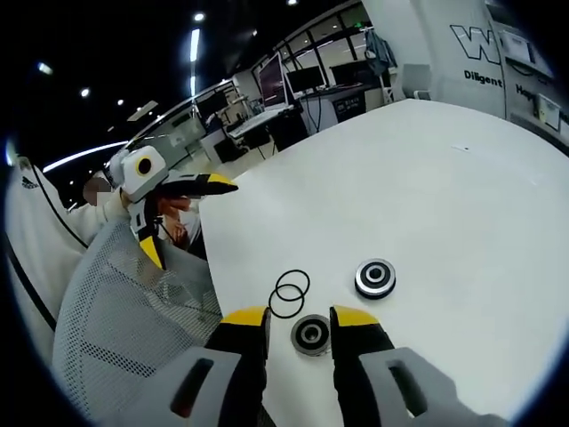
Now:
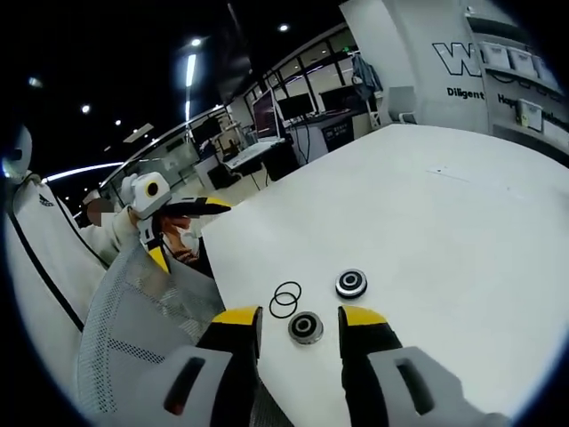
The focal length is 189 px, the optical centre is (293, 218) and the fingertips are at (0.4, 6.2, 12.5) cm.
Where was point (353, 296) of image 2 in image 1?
[378, 296]
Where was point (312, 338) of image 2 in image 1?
[322, 351]
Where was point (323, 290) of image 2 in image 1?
[338, 285]
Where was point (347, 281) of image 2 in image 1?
[371, 276]
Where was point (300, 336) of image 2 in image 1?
[307, 348]
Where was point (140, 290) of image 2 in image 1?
[122, 276]
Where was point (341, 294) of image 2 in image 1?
[363, 293]
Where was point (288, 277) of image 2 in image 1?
[294, 265]
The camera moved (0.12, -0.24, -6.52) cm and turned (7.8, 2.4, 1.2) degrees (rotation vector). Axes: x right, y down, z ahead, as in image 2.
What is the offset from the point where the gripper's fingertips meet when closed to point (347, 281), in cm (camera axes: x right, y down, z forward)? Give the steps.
In image 1: (371, 276)
Lens distortion: small
With the camera's turn undone = (371, 276) rotated by (-7.8, -2.4, -1.2) degrees = (367, 303)
Disparity in y = 303 - 281 = 22 px
Pixels from centre = 303 - 218 = 85 px
Depth = (focal length × move down - pixels from centre × move ahead) / disparity = (189 × (-0.24) - 85 × (-6.52)) / 22 = (-45.36 - (-554.2)) / 22 = 508.84 / 22 = 23.1 cm
Right of the camera ≈ 7.1 cm
Down from the camera ≈ 8.2 cm
Offset = (right, down, depth) - fingertips = (7.1, 8.2, 23.1) - (0.4, 6.2, 12.5) = (6.7, 2.0, 10.6) cm
Between the fingers? no
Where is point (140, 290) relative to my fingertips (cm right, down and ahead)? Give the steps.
In image 1: (122, 276)
Lens distortion: too large to triangulate
Depth ≈ 19.4 cm
Right of the camera ≈ -22.5 cm
Down from the camera ≈ 10.5 cm
Offset = (right, down, depth) - fingertips = (-22.5, 10.5, 19.4) - (0.4, 6.2, 12.5) = (-22.9, 4.3, 6.9) cm
Between the fingers? no
